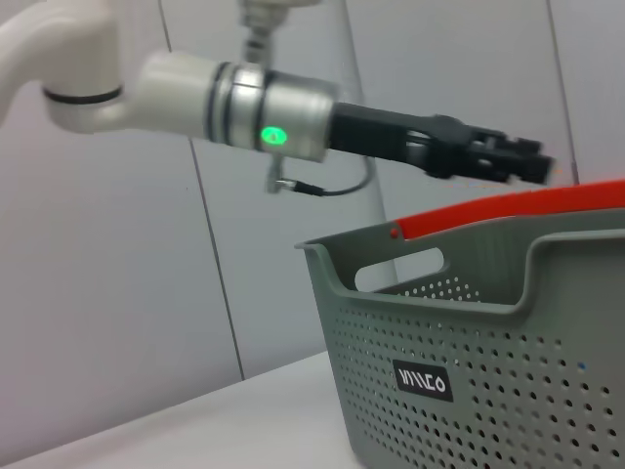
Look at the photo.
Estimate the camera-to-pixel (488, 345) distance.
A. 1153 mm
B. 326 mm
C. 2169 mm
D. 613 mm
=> B. 326 mm
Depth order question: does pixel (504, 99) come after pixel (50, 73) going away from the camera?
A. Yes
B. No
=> A. Yes
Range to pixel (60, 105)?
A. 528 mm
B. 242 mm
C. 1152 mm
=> A. 528 mm
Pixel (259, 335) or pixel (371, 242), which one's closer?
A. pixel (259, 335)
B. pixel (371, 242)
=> B. pixel (371, 242)
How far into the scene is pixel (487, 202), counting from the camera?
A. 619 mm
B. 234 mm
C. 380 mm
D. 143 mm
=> A. 619 mm
